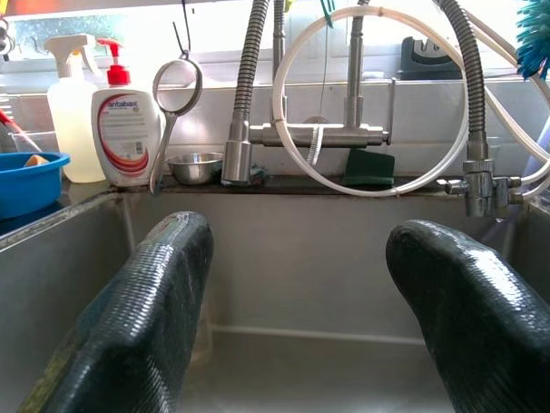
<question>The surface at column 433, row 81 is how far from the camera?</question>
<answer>18.3 inches</answer>
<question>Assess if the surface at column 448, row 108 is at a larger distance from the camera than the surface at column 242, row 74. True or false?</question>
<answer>true</answer>
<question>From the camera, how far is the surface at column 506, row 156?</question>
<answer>17.2 inches</answer>
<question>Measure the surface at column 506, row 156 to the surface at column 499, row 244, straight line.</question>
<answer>4.3 inches</answer>
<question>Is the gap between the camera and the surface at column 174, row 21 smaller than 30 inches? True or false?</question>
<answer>true</answer>
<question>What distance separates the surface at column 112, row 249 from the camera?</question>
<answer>19.5 inches</answer>
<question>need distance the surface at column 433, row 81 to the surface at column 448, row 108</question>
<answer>1.6 inches</answer>
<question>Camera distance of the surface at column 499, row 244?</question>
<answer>17.4 inches</answer>
